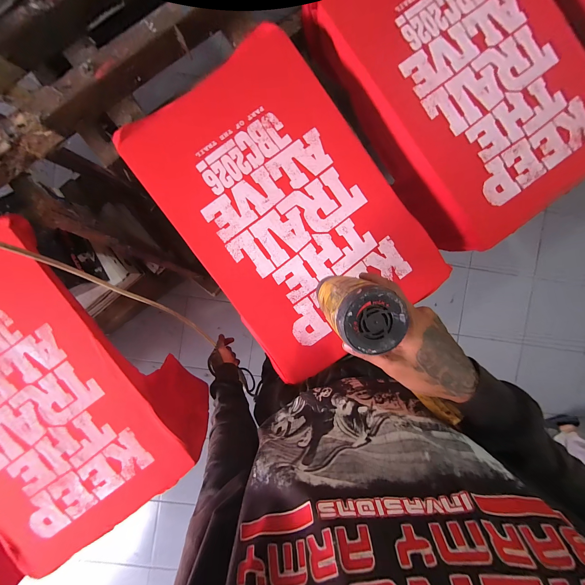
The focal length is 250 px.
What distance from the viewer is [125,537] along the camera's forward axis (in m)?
1.440

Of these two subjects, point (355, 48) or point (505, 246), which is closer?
point (355, 48)

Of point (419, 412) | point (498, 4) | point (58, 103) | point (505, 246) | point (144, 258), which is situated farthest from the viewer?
point (505, 246)

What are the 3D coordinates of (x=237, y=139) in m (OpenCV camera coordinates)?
(-0.108, -0.300, 0.485)

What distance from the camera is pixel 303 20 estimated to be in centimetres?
51.1

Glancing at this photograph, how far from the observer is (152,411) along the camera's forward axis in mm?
499

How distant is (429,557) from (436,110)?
661 millimetres

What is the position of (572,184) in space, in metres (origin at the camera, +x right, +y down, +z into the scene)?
(0.563, -0.218, 0.496)

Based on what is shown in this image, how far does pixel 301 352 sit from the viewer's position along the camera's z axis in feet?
1.676

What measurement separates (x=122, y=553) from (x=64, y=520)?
4.928ft

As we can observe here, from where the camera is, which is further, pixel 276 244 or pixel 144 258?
pixel 144 258

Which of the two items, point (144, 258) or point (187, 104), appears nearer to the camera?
point (187, 104)

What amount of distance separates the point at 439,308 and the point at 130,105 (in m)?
1.533

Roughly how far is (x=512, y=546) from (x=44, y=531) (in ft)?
2.576

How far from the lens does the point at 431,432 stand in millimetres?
269

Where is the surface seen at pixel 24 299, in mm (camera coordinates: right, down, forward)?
(-515, 14, 474)

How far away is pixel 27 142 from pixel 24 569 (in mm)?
837

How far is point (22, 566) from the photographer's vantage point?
1.644ft

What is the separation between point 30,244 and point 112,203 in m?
0.654

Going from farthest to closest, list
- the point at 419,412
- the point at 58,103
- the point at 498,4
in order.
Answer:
the point at 498,4 → the point at 58,103 → the point at 419,412

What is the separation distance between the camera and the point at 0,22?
403 mm

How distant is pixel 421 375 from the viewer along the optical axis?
0.253 meters

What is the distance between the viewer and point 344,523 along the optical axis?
0.183 meters
